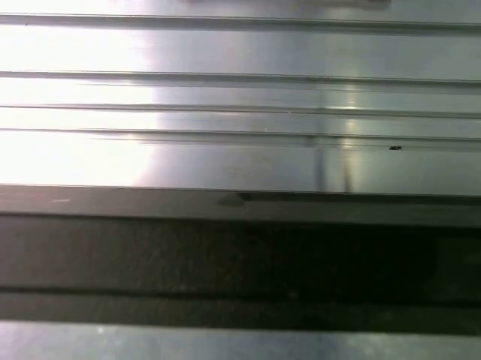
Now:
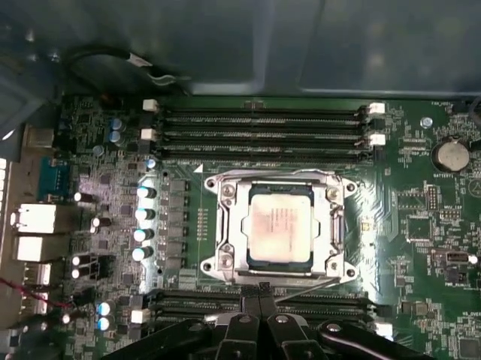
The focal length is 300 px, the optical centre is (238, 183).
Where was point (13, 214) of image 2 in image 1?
out of view
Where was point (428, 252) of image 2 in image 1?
out of view
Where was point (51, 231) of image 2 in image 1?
out of view
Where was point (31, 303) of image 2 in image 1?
out of view
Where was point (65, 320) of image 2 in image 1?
out of view
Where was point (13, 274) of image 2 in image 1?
out of view
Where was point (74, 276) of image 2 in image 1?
out of view
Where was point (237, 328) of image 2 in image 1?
on the gripper
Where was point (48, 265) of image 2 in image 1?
out of view
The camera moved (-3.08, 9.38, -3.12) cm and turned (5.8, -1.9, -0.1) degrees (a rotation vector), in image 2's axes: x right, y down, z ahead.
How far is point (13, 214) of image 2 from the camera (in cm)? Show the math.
Same point in image 1: out of view, so can't triangulate
Depth by eye ≈ 17.6 cm
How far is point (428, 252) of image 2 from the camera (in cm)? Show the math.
Same point in image 1: out of view, so can't triangulate
Depth by eye ≈ 19.4 cm
